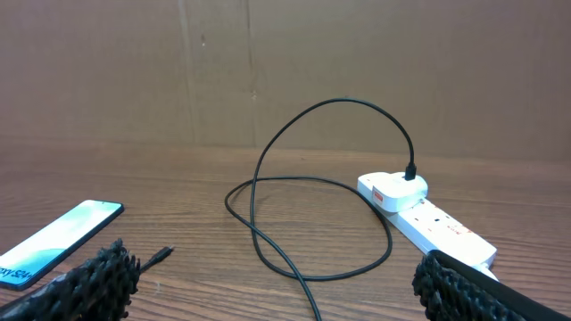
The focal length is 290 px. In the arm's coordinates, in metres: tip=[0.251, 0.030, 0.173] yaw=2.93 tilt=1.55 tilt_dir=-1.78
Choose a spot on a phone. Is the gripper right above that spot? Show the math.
Phone: at (34, 257)
Going straight down, the gripper lands: below the image
Error right in the image ≈ -0.311 m
Error up in the image ≈ 0.191 m
Image right, in the arm's axes = (cos(yaw), sin(yaw)) = (cos(2.93), sin(2.93)) = (-0.978, 0.210)
Image up, in the arm's axes = (-sin(yaw), cos(yaw)) = (-0.210, -0.978)
Move = error right × image right + error up × image up = -0.311 × (-0.978, 0.210) + 0.191 × (-0.210, -0.978) = (0.264, -0.252) m
New position = tip + move = (0.251, 0.030) + (0.264, -0.252) = (0.515, -0.222) m
Distance to move = √(0.264² + (-0.252)²) = 0.365 m
Lined up (within 0.02 m)? 0.365 ≥ 0.02, so no
